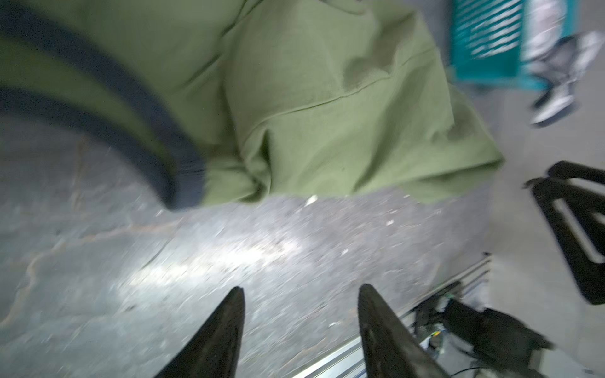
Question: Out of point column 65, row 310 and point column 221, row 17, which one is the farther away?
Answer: point column 221, row 17

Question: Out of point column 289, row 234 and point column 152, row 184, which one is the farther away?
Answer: point column 289, row 234

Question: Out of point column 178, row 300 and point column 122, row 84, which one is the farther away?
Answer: point column 178, row 300

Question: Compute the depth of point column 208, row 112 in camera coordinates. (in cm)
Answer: 18.0 cm

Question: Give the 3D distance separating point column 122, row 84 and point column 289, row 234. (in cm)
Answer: 18.7 cm

